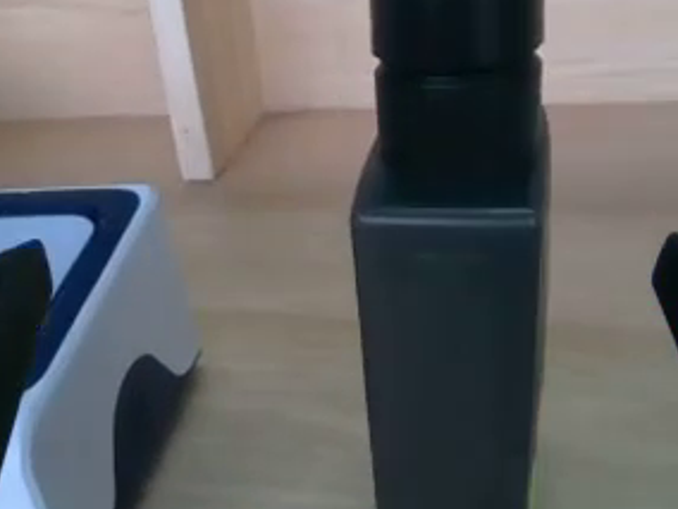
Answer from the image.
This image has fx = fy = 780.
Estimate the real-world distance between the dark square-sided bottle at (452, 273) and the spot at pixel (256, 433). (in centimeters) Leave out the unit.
13.7
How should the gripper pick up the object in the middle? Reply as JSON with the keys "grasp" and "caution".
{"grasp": "Close the fingers on the two opposite flat sides of the body, below the cap", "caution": "Keep it upright and don't lift it by the cap, which might come off"}
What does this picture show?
A dark, square-sided bottle with a black cap stands on a wooden surface, with a white and navy object to its left and a pale wooden upright behind.
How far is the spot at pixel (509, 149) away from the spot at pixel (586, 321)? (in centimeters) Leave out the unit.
16.8
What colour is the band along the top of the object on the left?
Navy blue
